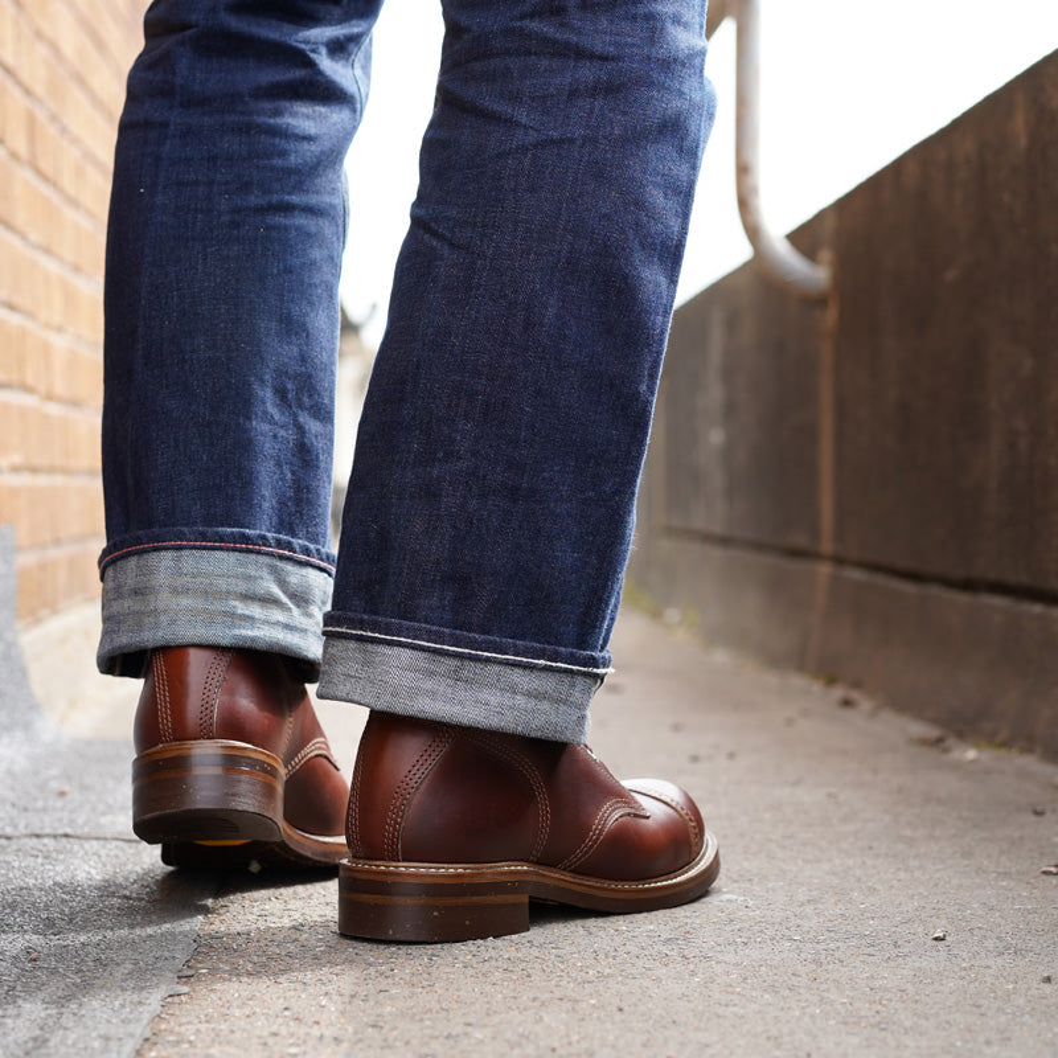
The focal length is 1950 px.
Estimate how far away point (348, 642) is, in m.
1.325
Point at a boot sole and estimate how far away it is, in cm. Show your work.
Position in the image: (492, 897)
Endpoints: (339, 905), (714, 878)
Span in pixels = √((714 − 339)² + (905 − 878)²) = 376 px
Actual span ≈ 26.2 cm
Distance = focal length × actual span / span in pixels = 1950 × 26.2 / 376 = 135.9 cm
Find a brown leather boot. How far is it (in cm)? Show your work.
Position in the image: (505, 835)
Endpoints: (347, 829), (714, 843)
Span in pixels = √((714 − 347)² + (843 − 829)²) = 367 px
Actual span ≈ 25.8 cm
Distance = focal length × actual span / span in pixels = 1950 × 25.8 / 367 = 137.1 cm
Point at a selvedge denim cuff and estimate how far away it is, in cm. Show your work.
Position in the image: (458, 687)
Endpoints: (323, 665), (587, 708)
Span in pixels = √((587 − 323)² + (708 − 665)²) = 267 px
Actual span ≈ 18.2 cm
Distance = focal length × actual span / span in pixels = 1950 × 18.2 / 267 = 132.9 cm
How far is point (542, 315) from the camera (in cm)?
131.8
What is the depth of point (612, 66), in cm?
133.2
